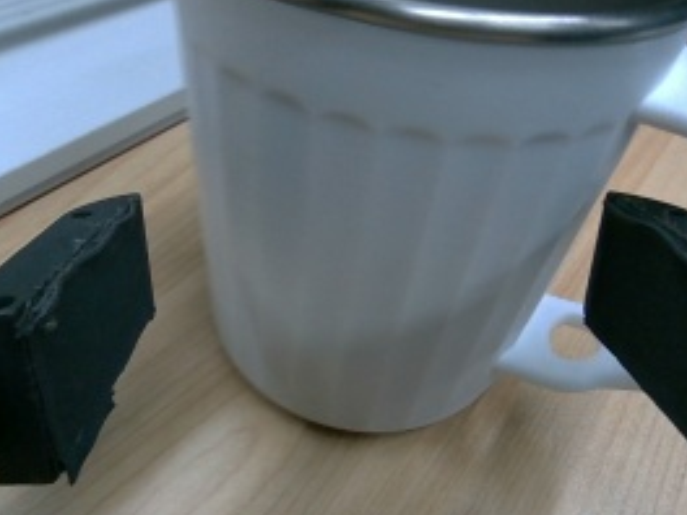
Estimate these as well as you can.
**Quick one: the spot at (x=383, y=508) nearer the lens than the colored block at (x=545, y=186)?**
Not in frame

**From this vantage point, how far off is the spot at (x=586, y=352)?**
16.1 cm

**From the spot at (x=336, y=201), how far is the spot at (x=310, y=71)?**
2.1 cm

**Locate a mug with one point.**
(x=394, y=185)

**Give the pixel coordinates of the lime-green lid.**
Not visible

